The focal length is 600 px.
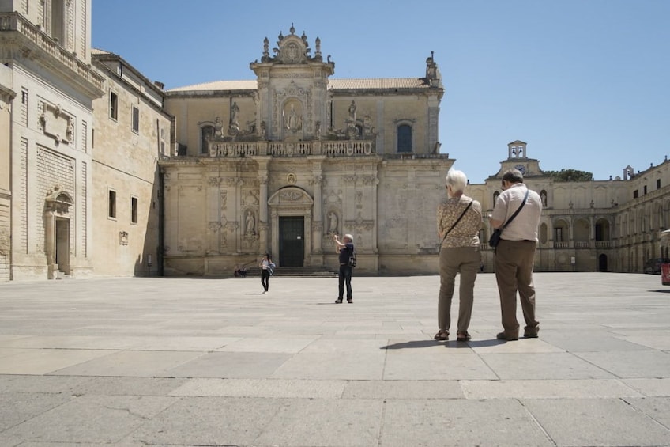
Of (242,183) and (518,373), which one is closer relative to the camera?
(518,373)

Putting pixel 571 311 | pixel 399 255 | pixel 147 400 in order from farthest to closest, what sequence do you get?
pixel 399 255
pixel 571 311
pixel 147 400

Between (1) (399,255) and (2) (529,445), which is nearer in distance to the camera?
(2) (529,445)

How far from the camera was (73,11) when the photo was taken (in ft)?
100

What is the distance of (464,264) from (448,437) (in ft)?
12.5

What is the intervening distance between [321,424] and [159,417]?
1.07 m

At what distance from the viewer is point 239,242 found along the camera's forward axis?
131 ft

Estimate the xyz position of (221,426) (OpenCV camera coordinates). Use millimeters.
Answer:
(-692, 1240, 3660)

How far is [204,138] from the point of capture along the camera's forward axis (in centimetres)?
4722

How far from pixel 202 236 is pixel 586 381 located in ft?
126

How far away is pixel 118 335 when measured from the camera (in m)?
7.84

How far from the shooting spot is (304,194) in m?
39.9

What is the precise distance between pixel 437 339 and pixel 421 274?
109ft

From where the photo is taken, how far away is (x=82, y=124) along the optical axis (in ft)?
101

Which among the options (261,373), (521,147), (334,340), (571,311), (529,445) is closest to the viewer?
(529,445)

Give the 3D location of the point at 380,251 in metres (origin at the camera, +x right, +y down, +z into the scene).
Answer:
(3.03, 1.85, 40.00)

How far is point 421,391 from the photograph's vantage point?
14.5 ft

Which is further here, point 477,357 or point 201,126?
point 201,126

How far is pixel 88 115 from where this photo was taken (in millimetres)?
31391

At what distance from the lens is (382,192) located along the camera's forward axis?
4062 cm

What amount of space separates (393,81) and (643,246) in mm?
31751

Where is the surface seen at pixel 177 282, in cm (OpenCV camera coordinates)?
(-788, 292, 2995)

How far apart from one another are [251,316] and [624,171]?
79.5 metres
